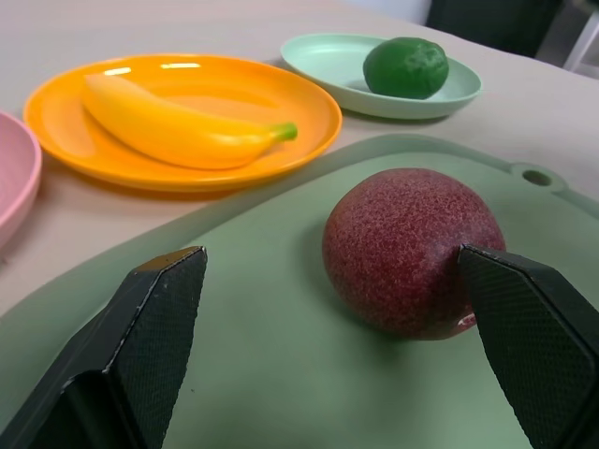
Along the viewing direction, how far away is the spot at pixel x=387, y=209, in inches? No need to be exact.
5
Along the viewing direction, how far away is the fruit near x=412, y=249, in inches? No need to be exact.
4
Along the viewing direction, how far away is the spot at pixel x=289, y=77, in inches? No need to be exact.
12
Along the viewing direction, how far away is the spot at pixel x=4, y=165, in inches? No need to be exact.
8
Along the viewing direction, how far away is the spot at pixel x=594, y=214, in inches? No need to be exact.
9
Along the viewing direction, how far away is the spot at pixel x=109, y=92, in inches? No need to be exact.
9
